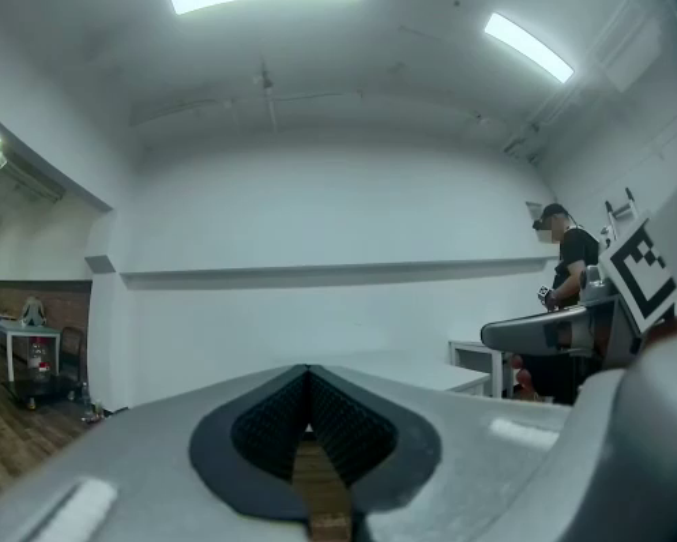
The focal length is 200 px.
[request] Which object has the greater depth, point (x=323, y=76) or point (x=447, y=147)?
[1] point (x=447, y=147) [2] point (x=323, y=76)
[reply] 1
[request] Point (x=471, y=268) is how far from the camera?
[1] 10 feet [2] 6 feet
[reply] 2
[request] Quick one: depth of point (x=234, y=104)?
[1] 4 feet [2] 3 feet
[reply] 1
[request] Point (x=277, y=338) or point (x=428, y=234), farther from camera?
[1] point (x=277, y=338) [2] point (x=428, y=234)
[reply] 2
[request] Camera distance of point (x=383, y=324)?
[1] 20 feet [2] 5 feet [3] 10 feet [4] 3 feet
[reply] 2
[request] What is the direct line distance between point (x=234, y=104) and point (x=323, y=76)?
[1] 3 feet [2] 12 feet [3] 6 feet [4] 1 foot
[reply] 1
